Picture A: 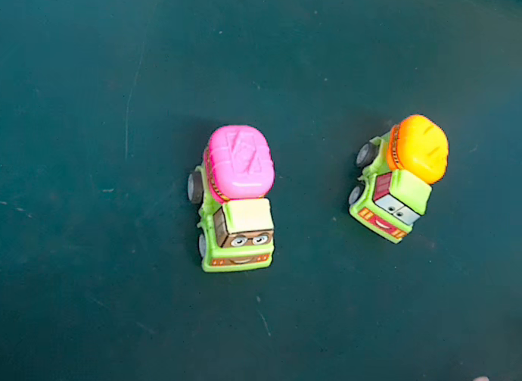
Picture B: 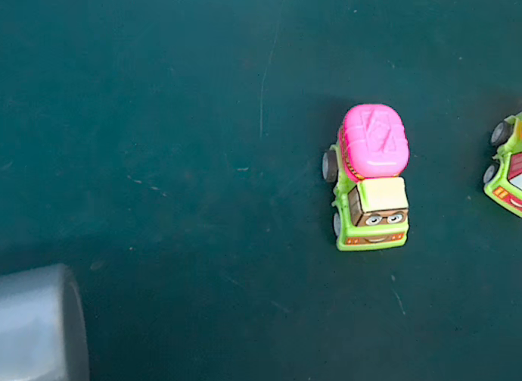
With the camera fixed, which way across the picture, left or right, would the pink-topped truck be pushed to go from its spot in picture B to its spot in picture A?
left

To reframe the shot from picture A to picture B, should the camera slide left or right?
left

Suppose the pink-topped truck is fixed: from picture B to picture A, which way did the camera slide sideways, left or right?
right

